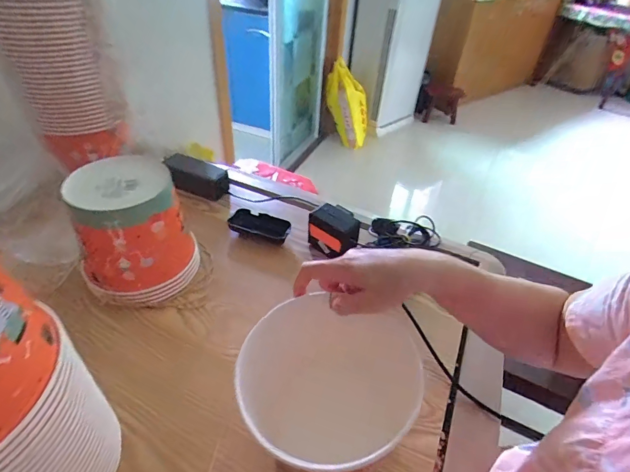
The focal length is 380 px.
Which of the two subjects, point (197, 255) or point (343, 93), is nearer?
point (197, 255)

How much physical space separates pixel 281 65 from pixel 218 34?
0.887 metres

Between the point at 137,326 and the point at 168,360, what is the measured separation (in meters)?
0.075

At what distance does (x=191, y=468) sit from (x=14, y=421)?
0.647 ft

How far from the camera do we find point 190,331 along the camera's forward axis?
513 mm

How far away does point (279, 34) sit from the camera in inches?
79.86

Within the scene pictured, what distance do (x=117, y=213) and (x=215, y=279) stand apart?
0.597ft

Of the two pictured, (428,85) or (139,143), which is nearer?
(139,143)

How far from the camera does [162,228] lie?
500mm

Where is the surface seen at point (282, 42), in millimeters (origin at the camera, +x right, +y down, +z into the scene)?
(-176, -1062, 2061)

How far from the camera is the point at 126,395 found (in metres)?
0.444

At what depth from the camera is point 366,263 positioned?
1.175 ft

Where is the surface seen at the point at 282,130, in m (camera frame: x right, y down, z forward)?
(-0.215, -0.697, 2.472)

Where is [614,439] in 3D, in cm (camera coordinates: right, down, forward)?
(20.7, 14.1, 25.9)

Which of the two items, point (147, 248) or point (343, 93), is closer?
point (147, 248)

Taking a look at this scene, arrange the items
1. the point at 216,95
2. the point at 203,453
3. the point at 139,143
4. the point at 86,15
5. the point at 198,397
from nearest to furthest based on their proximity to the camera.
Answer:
the point at 203,453
the point at 198,397
the point at 86,15
the point at 139,143
the point at 216,95

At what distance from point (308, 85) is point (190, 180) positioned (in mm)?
1769

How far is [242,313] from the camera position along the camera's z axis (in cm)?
54.0

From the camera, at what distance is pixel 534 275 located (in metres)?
1.121

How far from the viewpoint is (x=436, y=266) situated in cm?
35.7

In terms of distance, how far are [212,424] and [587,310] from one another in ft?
1.301

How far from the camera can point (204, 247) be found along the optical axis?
2.075 feet

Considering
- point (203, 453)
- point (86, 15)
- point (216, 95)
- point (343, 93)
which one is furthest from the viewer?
point (343, 93)
